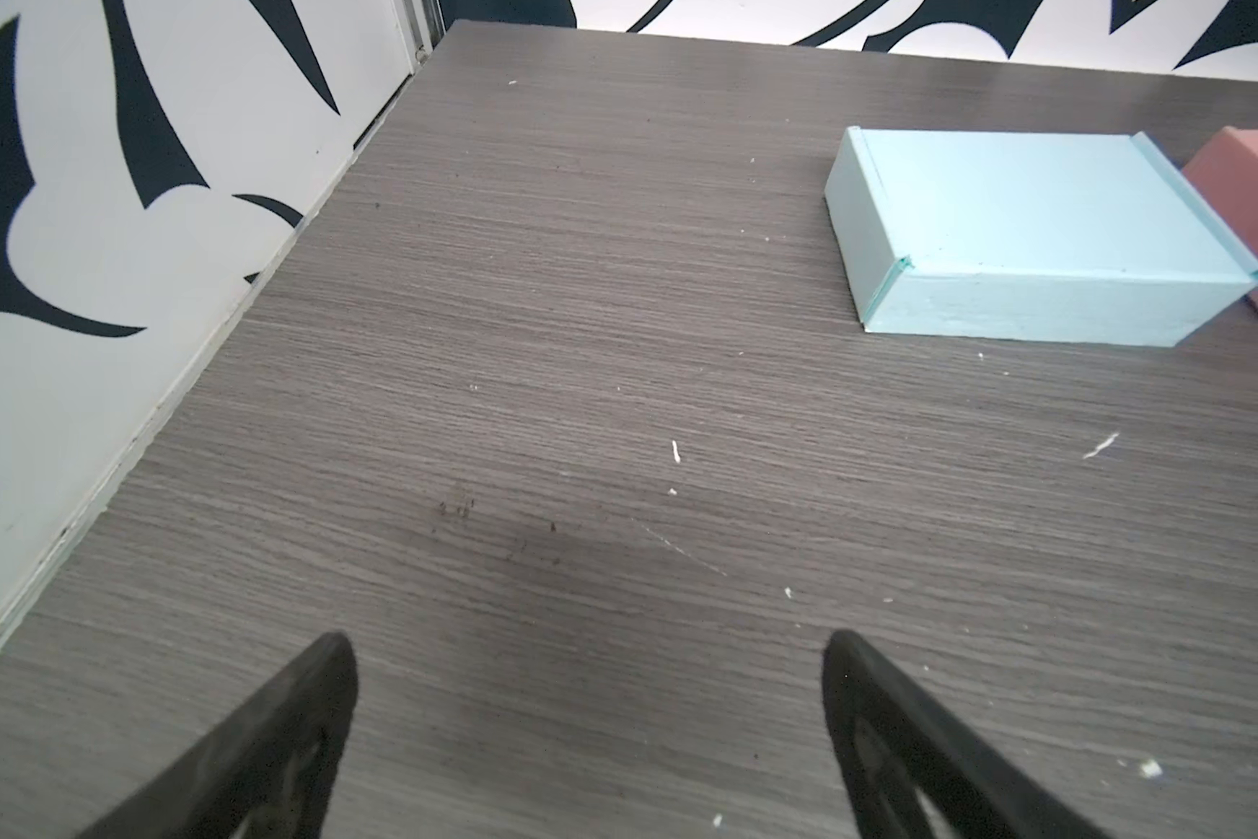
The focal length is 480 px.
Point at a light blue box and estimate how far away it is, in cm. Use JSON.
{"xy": [1040, 235], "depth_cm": 22.4}
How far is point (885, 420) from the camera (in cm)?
22.4
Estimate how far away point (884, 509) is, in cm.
20.3
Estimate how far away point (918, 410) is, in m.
0.226
